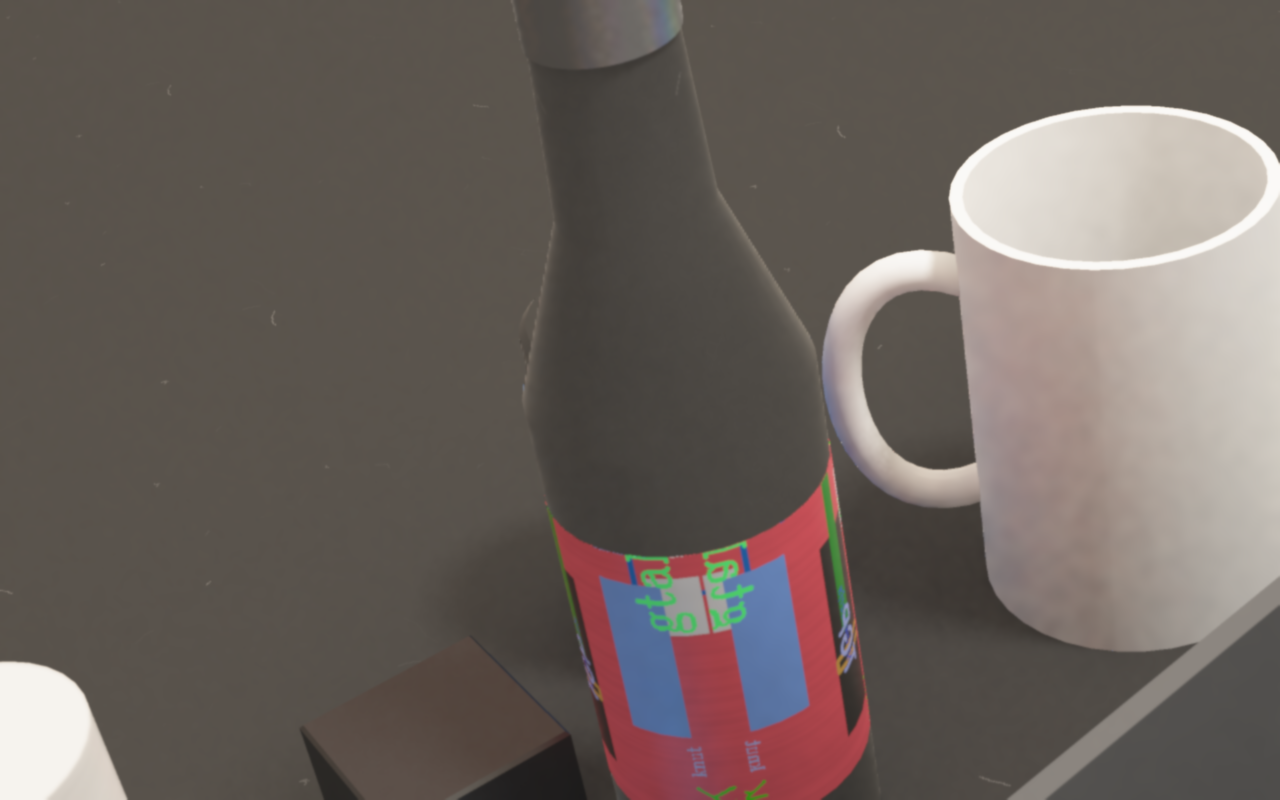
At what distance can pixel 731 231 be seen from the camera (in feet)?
1.370

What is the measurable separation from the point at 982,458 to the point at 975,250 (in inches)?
2.61

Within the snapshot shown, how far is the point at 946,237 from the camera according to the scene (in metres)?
0.734

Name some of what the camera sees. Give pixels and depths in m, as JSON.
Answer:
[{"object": "mug", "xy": [1103, 371], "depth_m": 0.507}]

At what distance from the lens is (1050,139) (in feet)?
1.815

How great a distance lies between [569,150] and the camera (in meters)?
0.399

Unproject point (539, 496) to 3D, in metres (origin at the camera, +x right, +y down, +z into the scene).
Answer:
(-0.030, 0.029, 0.652)

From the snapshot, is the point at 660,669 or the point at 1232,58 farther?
the point at 1232,58

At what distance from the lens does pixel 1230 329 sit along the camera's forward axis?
506mm

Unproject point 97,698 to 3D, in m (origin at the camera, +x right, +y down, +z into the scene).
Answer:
(-0.151, 0.083, 0.608)

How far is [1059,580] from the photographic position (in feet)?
1.804

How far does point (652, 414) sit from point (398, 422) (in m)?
0.294

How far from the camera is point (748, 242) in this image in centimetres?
42.5

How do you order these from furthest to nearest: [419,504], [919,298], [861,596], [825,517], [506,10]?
[506,10], [919,298], [419,504], [861,596], [825,517]

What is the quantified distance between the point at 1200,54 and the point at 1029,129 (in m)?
0.290

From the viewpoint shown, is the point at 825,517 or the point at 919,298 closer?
the point at 825,517

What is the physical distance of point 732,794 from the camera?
46.5cm

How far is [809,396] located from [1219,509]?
0.493 ft
